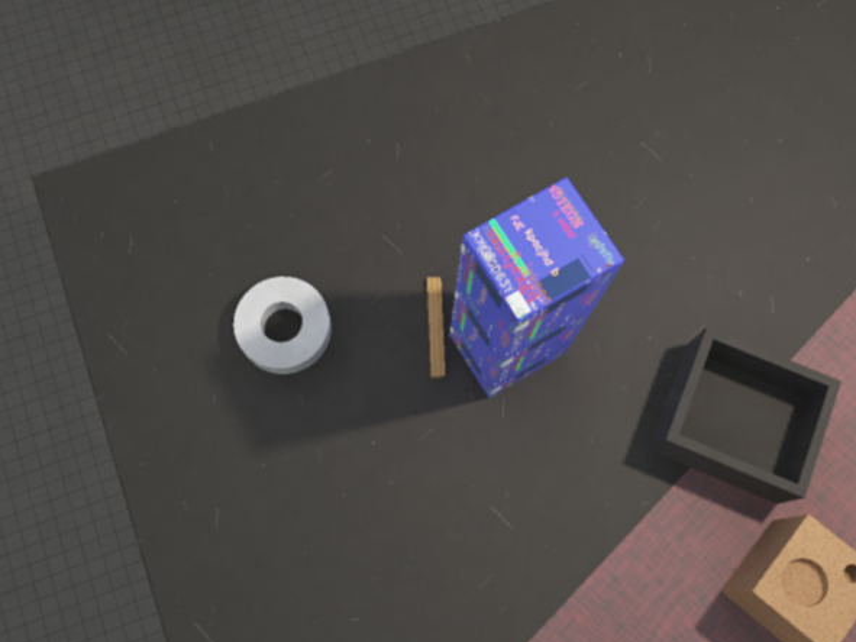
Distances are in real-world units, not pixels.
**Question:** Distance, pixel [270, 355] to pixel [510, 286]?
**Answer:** 0.252 meters

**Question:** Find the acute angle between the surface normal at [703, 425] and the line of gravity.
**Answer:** 0 deg

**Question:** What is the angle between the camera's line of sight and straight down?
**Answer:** 16 deg

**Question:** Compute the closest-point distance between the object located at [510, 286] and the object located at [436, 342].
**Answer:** 0.005 meters

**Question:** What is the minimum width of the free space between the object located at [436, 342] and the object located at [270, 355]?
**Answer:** 0.075 meters

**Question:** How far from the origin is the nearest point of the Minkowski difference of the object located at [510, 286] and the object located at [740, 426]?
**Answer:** 0.083 meters

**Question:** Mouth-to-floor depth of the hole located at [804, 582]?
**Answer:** 0.007 meters

